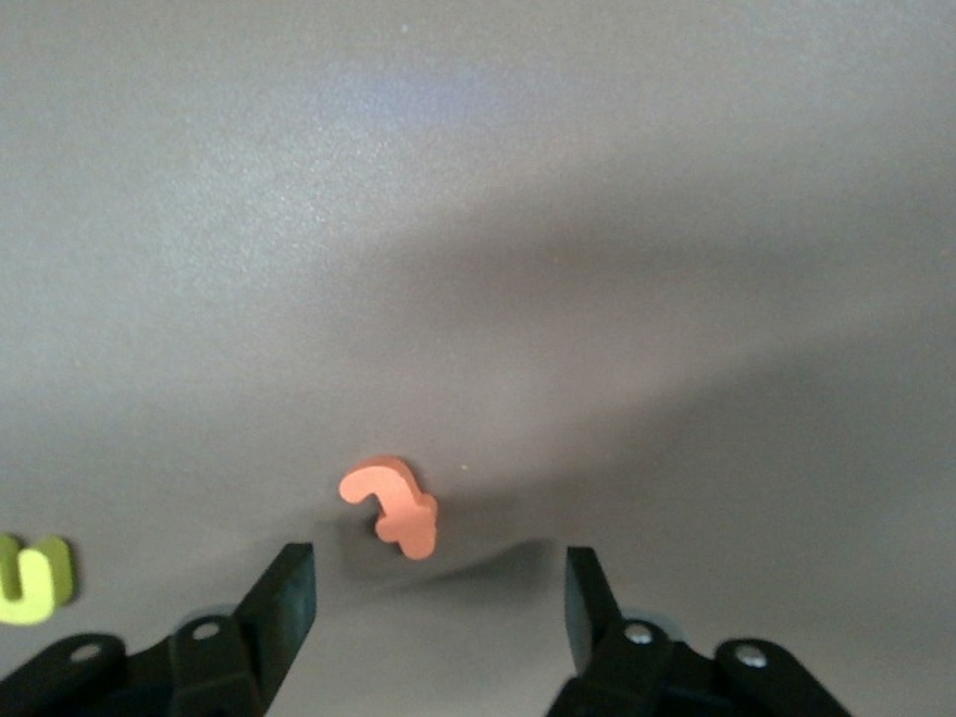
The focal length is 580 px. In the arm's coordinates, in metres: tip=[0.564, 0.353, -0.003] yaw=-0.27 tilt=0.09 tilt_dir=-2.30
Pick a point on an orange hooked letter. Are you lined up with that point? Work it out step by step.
Orange hooked letter: pixel (392, 507)
Where the gripper would land: (444, 566)
Gap right in the image ≈ -0.012 m
Gap up in the image ≈ 0.022 m
Image right, in the arm's axes = (cos(yaw), sin(yaw)) = (cos(-0.27), sin(-0.27)) = (0.964, -0.267)
Image up, in the arm's axes = (-sin(yaw), cos(yaw)) = (0.267, 0.964)
Move = gap right * image right + gap up * image up = -0.012 * (0.964, -0.267) + 0.022 * (0.267, 0.964) = (-0.006, 0.024) m
Goal = tip + move = (0.564, 0.353) + (-0.006, 0.024) = (0.558, 0.377) m
Length of the move = sqrt((-0.006)^2 + 0.024^2) = 0.025 m
Lined up (within 0.02 m)? 0.025 >= 0.02, so no
